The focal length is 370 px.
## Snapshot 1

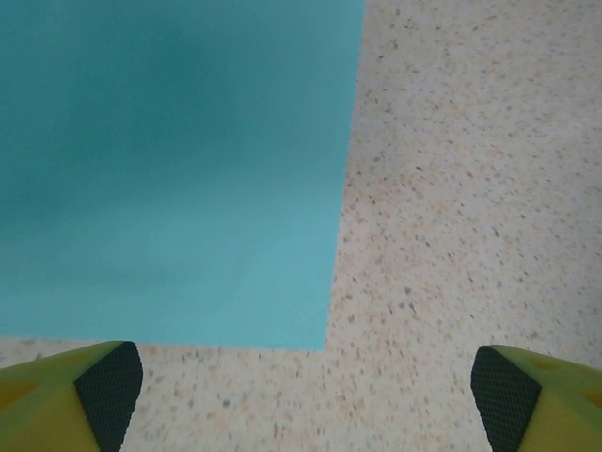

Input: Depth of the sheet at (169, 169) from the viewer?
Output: approx. 6.3 inches
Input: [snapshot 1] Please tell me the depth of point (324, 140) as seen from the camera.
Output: approx. 7.4 inches
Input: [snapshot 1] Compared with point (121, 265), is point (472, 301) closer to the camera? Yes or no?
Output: no
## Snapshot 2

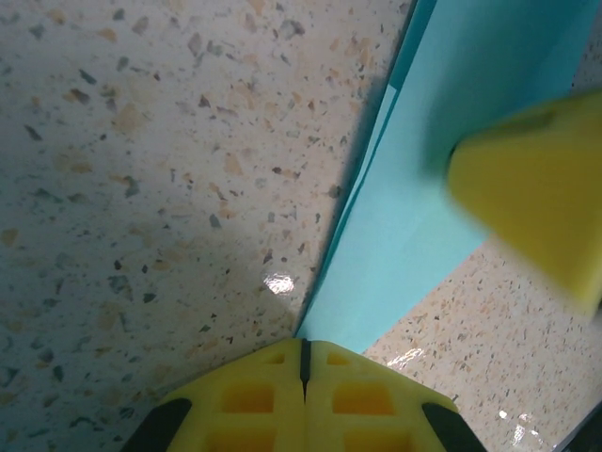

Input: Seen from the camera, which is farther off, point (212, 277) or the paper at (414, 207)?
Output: the paper at (414, 207)
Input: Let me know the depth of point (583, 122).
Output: approx. 2.9 inches
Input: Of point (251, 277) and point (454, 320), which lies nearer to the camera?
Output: point (251, 277)
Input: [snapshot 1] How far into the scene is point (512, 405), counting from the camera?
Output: approx. 3.0 inches
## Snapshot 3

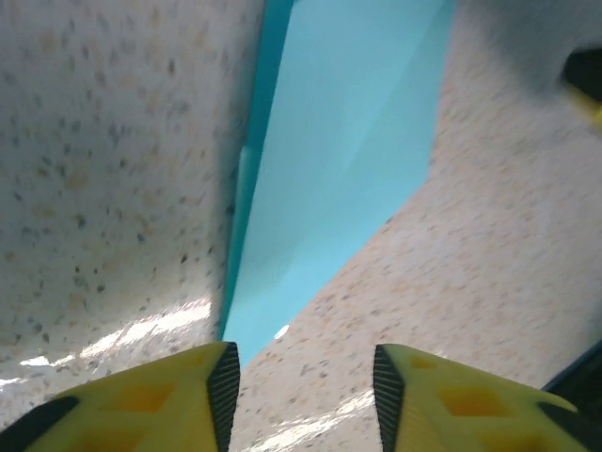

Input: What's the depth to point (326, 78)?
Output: approx. 5.5 inches
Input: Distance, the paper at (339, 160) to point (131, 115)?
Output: approx. 3.1 inches
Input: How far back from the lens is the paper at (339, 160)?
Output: approx. 5.9 inches
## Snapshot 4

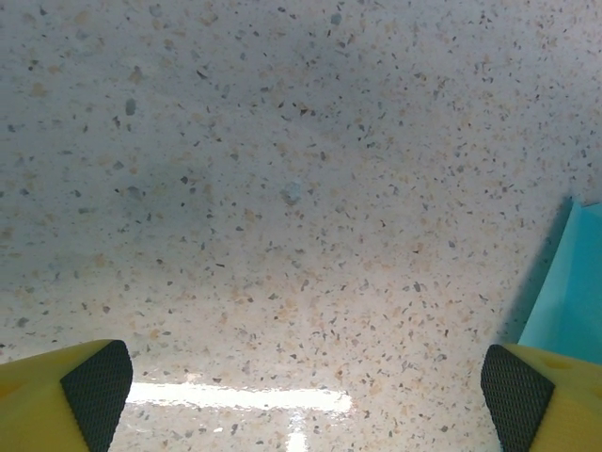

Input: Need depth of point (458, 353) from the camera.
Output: approx. 7.0 inches
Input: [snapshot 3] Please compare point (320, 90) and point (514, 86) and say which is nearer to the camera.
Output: point (320, 90)
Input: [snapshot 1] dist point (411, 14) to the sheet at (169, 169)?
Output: approx. 6.7 inches
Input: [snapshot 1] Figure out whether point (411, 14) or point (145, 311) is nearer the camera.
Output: point (145, 311)
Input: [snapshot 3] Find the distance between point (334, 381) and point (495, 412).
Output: approx. 4.3 inches
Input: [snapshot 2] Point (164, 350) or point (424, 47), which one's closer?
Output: point (164, 350)
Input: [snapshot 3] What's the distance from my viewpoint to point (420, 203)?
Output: approx. 7.0 inches
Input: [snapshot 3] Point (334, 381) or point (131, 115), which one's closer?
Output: point (131, 115)
